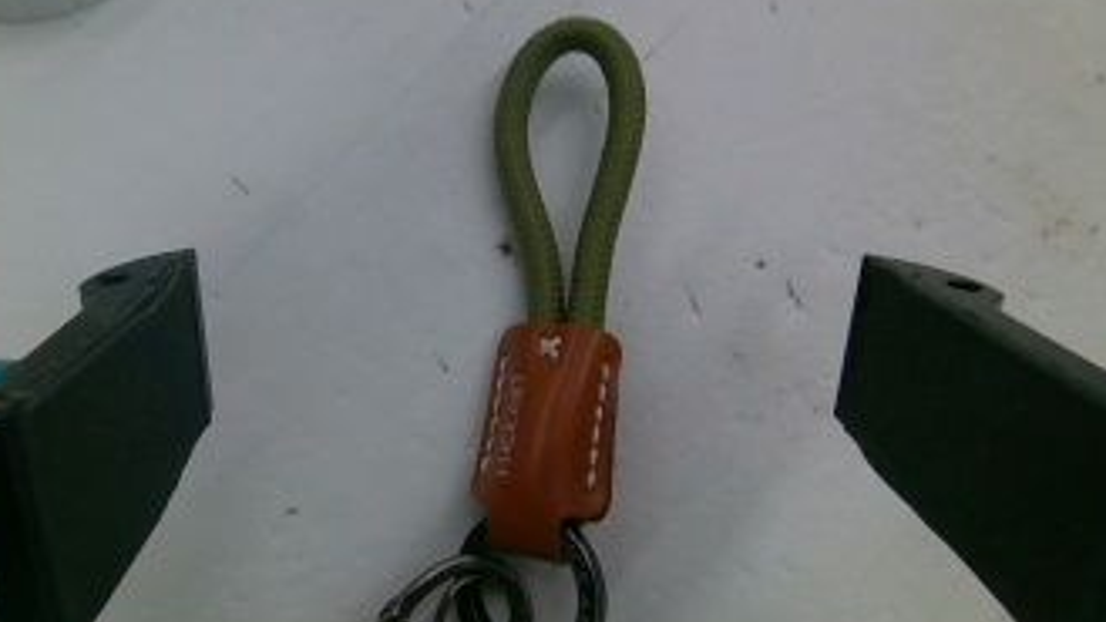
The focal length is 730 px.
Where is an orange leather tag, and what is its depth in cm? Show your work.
Pixel: (542, 485)
Edges: (536, 555), (553, 324)
Size in the image = sqrt((553 - 536)^2 + (555 - 324)^2) = 232 px
Physical size ≈ 3.9 cm
Depth = focal length * physical size / size in the image = 730 * 3.9 / 232 = 12.3 cm
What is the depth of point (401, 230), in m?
0.149
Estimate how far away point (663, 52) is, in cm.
16.3
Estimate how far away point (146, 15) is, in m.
0.164
